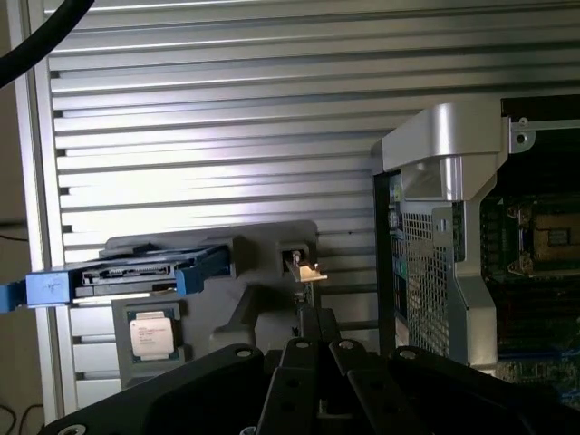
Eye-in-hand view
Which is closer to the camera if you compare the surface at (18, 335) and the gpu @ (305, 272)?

gpu @ (305, 272)

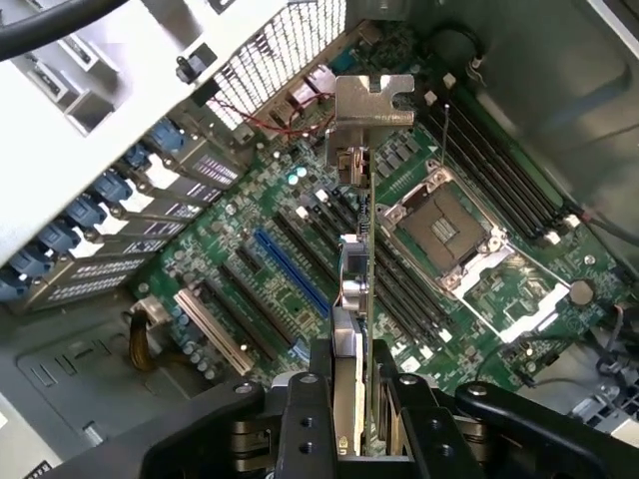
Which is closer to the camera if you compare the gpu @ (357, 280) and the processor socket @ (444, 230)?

gpu

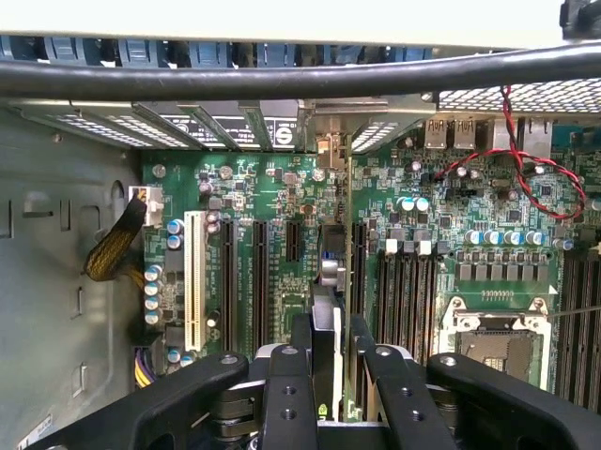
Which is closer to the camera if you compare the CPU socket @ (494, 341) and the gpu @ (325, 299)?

gpu

